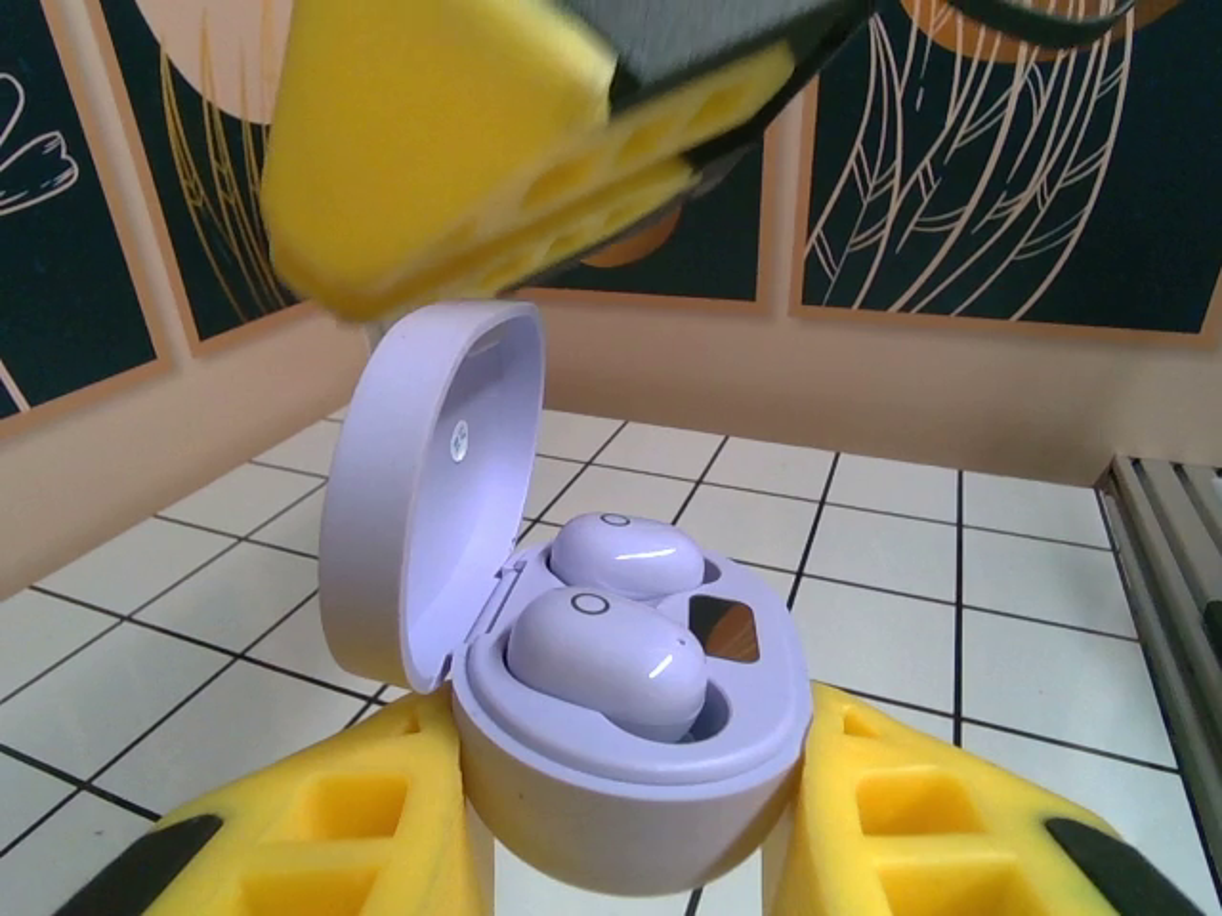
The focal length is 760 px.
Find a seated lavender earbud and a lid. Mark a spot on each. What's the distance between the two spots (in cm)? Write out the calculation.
Seated lavender earbud: pixel (634, 558), depth ≈ 10.0 cm
Lid: pixel (482, 382), depth ≈ 10.1 cm
Gap across the image ≈ 3.1 cm
Depth gap = 10.1 - 10.0 = 0.1 cm
Straight-line distance = √(gap across the image² + depth gap²) = √(3.1² + 0.1²) = 3.1 cm
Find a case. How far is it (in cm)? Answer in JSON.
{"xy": [617, 811], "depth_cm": 6.7}
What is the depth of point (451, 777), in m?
0.07
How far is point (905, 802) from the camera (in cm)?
7.0
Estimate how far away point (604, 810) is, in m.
0.07
